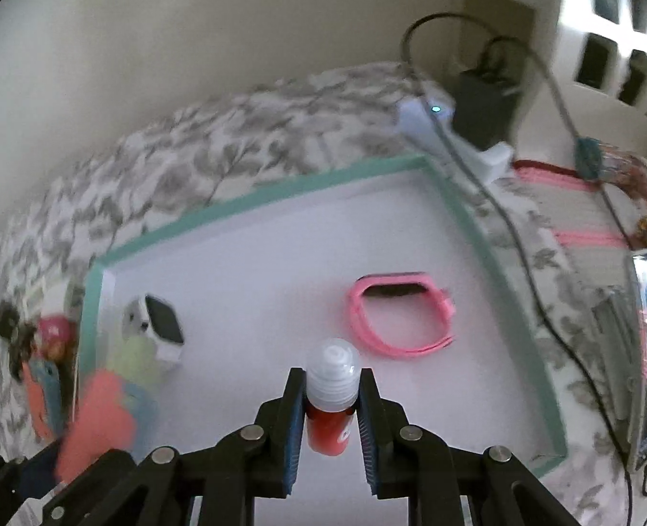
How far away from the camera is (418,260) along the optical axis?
0.195 metres

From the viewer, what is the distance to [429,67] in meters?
0.423

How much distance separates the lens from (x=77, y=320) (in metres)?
0.208

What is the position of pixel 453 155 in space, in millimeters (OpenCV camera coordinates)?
(107, -92, 219)

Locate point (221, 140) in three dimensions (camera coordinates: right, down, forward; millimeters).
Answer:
(-115, -142, 305)

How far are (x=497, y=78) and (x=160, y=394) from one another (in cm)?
33.5

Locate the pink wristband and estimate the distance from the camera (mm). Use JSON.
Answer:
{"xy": [399, 319], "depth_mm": 174}

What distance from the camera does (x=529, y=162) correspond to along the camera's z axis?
0.251 meters

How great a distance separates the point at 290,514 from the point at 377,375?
0.323ft

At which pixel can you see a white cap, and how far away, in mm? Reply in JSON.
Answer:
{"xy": [333, 374], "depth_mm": 90}

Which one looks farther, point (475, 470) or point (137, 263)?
point (137, 263)

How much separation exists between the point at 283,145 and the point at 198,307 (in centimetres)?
17.8

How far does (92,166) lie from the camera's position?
1.171 ft

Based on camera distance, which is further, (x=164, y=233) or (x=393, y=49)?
(x=393, y=49)

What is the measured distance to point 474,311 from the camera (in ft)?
0.562

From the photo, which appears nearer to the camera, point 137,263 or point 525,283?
point 525,283

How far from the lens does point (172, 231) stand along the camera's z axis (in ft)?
0.688

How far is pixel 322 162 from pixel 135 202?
0.202 m

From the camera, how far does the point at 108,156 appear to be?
35.8 cm
